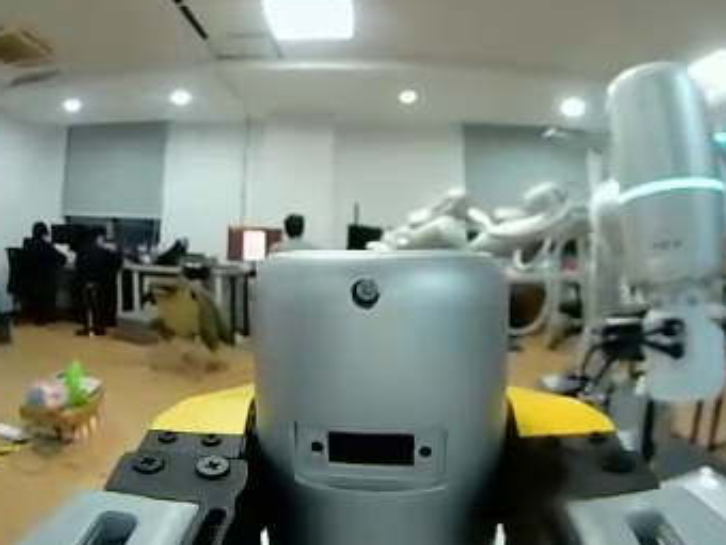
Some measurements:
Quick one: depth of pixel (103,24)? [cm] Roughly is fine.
About 256 cm
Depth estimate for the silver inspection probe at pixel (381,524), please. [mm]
About 73 mm
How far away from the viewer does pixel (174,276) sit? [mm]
About 4349 mm
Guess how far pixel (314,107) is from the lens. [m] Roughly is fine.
About 4.53 m
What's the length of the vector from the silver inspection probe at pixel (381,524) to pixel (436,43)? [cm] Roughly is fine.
About 360 cm
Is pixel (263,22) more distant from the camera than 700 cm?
No
